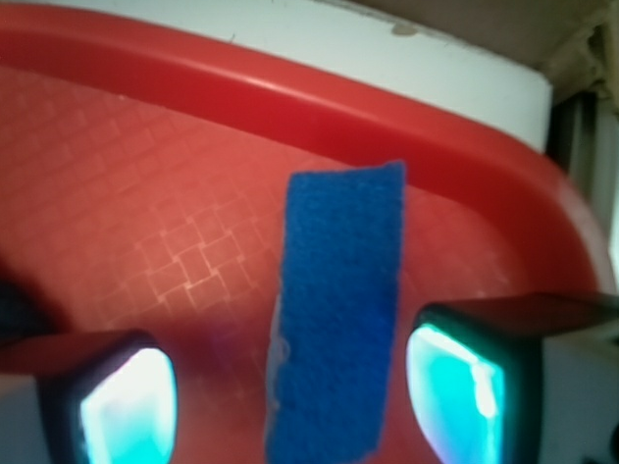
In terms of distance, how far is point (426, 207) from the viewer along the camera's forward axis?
0.094 meters

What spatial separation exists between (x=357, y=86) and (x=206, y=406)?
9.0cm

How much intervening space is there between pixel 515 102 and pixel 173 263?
122mm

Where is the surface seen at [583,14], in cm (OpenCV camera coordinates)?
(8.3, -6.6, 8.7)

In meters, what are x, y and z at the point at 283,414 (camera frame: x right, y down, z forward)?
(-0.006, 0.039, 0.068)

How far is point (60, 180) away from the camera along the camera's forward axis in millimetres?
83

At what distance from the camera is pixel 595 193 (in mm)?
101

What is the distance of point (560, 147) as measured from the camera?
0.112m

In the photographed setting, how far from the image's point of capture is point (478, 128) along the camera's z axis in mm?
81

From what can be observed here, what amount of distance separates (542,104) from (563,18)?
0.095 feet

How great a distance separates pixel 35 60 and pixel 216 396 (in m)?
0.108

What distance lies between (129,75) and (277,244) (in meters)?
0.060

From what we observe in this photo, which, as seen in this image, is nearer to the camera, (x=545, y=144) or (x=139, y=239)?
(x=139, y=239)

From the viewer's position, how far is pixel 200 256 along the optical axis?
85 millimetres

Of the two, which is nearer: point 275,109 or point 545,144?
point 275,109

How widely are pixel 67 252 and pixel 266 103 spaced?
6.6 centimetres

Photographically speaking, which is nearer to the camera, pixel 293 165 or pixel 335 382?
pixel 335 382

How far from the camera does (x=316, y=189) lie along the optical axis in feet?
0.250

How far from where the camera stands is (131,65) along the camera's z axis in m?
0.079

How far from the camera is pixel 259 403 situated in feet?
0.268

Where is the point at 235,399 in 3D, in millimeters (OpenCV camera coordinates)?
(-19, 44, 82)
